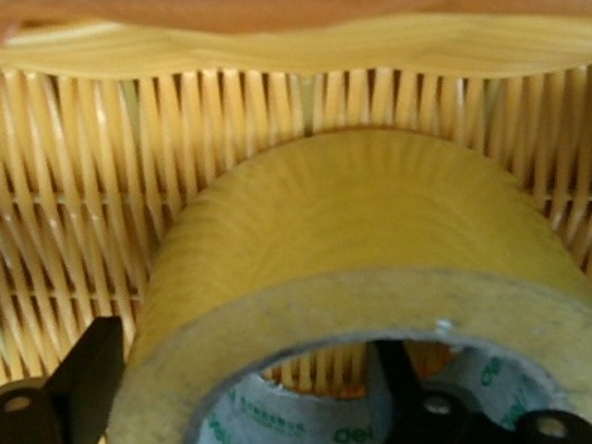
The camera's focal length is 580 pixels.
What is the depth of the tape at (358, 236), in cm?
11.0
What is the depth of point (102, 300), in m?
0.162
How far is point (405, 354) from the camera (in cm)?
13.6
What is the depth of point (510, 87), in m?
0.133
